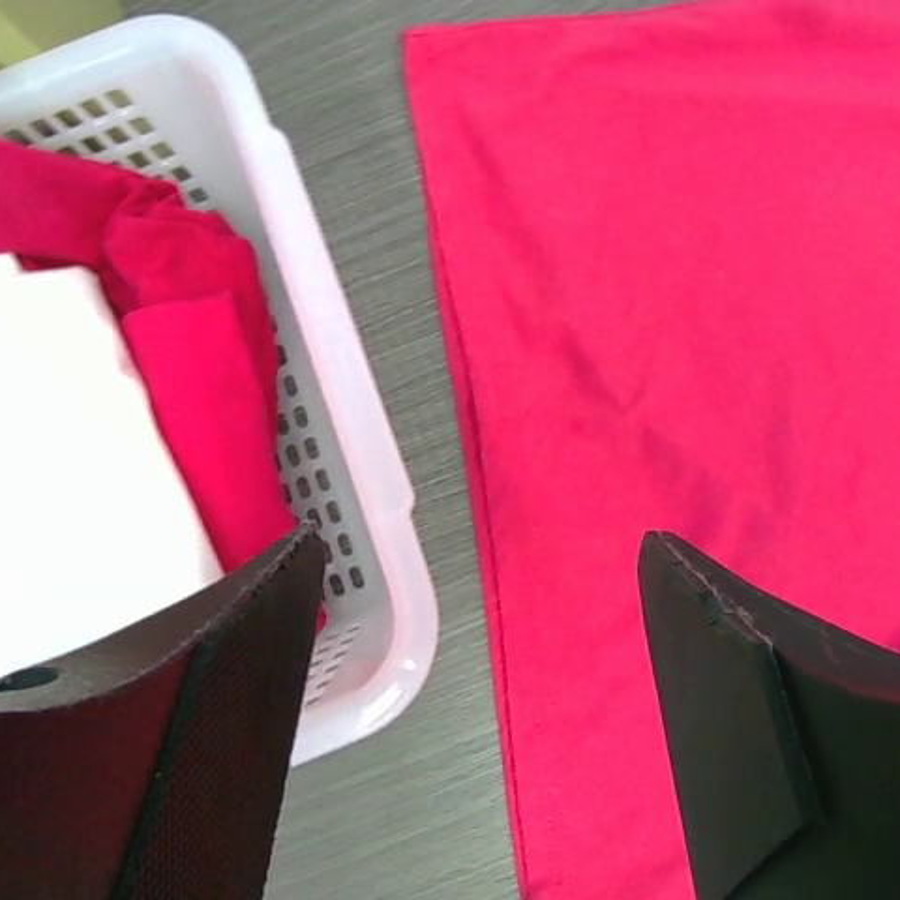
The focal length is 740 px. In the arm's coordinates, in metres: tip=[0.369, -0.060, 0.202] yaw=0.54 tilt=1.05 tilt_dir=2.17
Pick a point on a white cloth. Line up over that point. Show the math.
White cloth: pixel (55, 529)
Spot straight below the gripper: (531, 564)
Error right in the image ≈ -0.179 m
Error up in the image ≈ 0.011 m
Image right, in the arm's axes = (cos(yaw), sin(yaw)) = (cos(0.54), sin(0.54)) = (0.858, 0.514)
Image up, in the arm's axes = (-sin(yaw), cos(yaw)) = (-0.514, 0.858)
Move = error right × image right + error up × image up = -0.179 × (0.858, 0.514) + 0.011 × (-0.514, 0.858) = (-0.159, -0.083) m
Goal = tip + move = (0.369, -0.060) + (-0.159, -0.083) = (0.210, -0.143) m
Distance to move = √((-0.159)² + (-0.083)²) = 0.179 m
Lined up to begin with (within 0.02 m)? 0.179 ≥ 0.02, so no
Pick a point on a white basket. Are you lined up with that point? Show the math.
White basket: pixel (154, 94)
Spot straight below the gripper: (531, 564)
Error right in the image ≈ -0.138 m
Error up in the image ≈ 0.175 m
Image right, in the arm's axes = (cos(yaw), sin(yaw)) = (cos(0.54), sin(0.54)) = (0.858, 0.514)
Image up, in the arm's axes = (-sin(yaw), cos(yaw)) = (-0.514, 0.858)
Move = error right × image right + error up × image up = -0.138 × (0.858, 0.514) + 0.175 × (-0.514, 0.858) = (-0.208, 0.079) m
Goal = tip + move = (0.369, -0.060) + (-0.208, 0.079) = (0.161, 0.019) m
Distance to move = √((-0.208)² + 0.079²) = 0.222 m
Lined up (within 0.02 m)? 0.222 ≥ 0.02, so no
